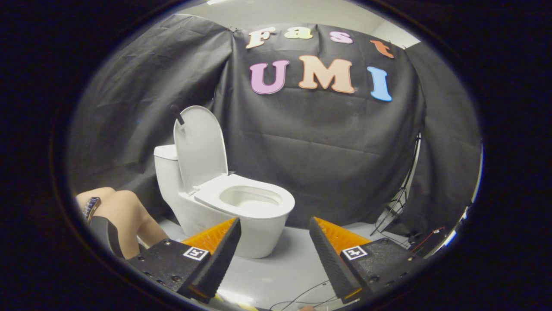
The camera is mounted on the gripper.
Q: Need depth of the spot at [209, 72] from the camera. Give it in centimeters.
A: 63.8 cm.
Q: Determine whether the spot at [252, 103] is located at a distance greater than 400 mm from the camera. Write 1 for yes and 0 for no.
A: 1
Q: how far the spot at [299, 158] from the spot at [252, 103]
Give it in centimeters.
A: 44.9 cm.
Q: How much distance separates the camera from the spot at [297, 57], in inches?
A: 24.9 in.
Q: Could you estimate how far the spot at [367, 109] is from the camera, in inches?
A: 24.0 in.
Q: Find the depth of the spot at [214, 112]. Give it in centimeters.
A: 74.8 cm.
